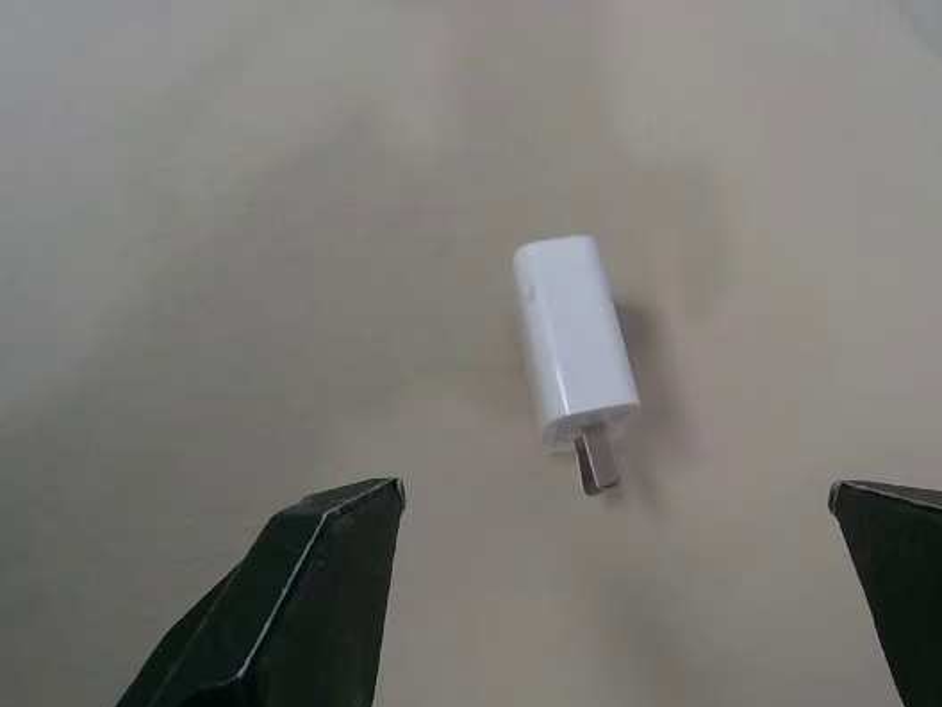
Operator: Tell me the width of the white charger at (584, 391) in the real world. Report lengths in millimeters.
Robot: 25
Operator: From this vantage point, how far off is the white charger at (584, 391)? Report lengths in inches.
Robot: 6.9
